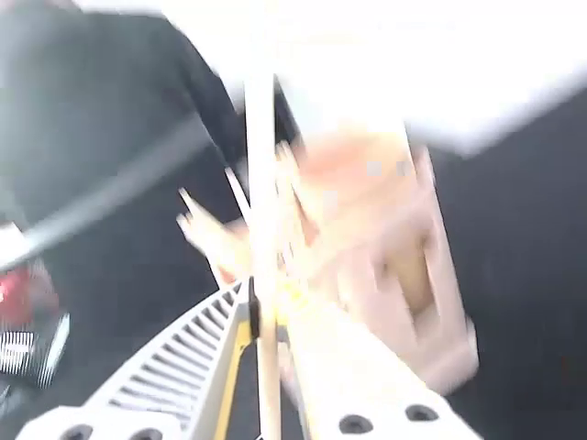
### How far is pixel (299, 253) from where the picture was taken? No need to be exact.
Approximately 24 cm.

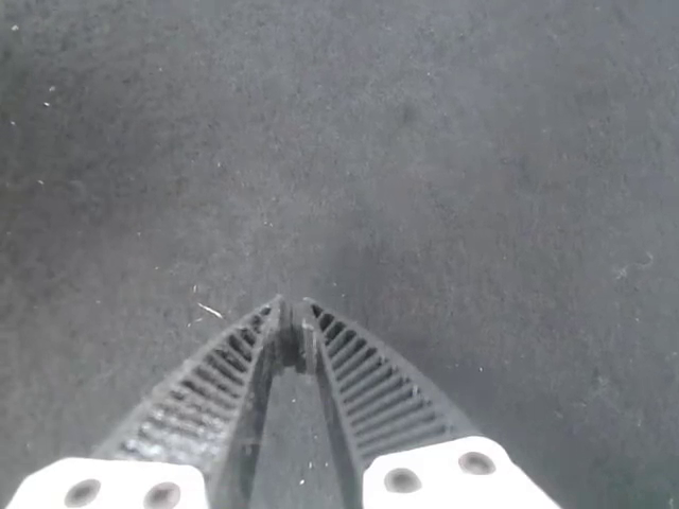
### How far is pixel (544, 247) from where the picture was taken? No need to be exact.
Approximately 16 cm.

